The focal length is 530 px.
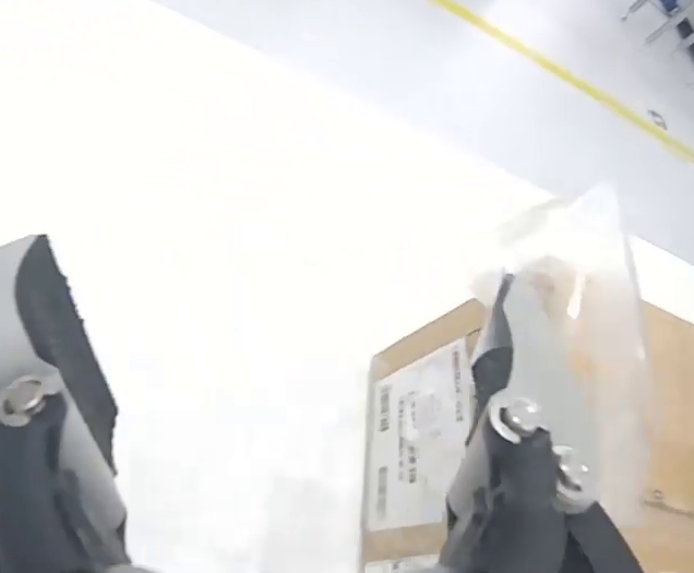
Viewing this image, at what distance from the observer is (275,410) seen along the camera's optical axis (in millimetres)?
347

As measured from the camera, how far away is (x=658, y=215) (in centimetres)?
248.3

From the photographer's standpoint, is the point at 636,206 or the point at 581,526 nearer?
the point at 581,526

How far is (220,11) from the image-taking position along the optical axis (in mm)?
1457

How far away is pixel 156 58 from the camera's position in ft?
1.379

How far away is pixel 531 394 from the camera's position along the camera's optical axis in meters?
0.103

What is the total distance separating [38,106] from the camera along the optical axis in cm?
34.3

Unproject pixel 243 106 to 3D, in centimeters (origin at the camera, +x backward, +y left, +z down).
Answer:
(-44.9, 9.0, -15.9)

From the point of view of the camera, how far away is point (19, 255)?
3.67 inches

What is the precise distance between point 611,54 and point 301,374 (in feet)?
11.434

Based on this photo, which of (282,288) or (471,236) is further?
(471,236)

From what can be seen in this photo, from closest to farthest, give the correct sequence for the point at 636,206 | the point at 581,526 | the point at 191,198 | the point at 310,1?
the point at 581,526
the point at 191,198
the point at 310,1
the point at 636,206

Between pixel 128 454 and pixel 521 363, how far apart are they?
0.824 feet

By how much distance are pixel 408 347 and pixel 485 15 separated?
8.304 ft

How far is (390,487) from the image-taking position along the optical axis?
0.329 m

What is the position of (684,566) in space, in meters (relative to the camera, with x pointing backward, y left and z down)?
(-0.245, -0.151, 0.126)

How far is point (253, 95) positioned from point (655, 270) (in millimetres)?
545

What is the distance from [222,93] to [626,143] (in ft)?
8.908

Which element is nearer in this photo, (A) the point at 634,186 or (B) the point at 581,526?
(B) the point at 581,526

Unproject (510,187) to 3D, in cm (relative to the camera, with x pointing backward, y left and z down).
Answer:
(-60.9, -18.3, -11.2)

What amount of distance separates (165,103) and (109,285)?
0.172 metres

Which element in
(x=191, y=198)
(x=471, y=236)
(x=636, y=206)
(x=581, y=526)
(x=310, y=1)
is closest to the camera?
(x=581, y=526)

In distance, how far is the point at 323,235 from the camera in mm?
436
